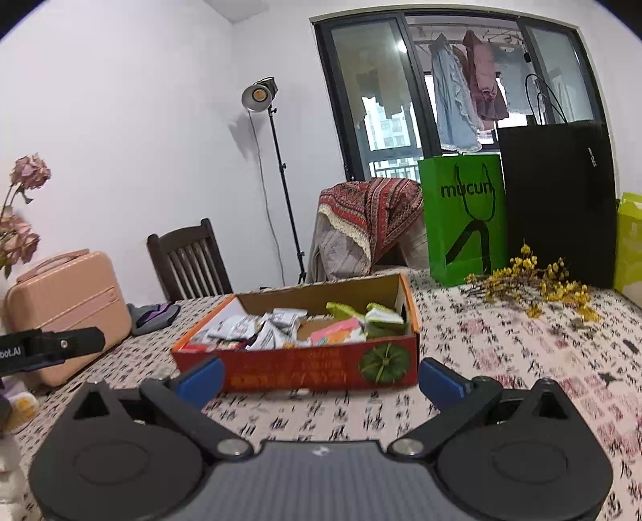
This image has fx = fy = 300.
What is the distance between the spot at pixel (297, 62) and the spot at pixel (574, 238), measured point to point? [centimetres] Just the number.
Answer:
202.5
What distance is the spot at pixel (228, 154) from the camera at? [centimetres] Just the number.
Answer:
158.2
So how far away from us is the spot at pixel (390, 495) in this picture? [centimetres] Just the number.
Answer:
4.2
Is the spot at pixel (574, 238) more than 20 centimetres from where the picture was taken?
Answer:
Yes
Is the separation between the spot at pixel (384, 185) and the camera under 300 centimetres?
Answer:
Yes
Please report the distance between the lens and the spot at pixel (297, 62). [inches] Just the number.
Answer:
64.1
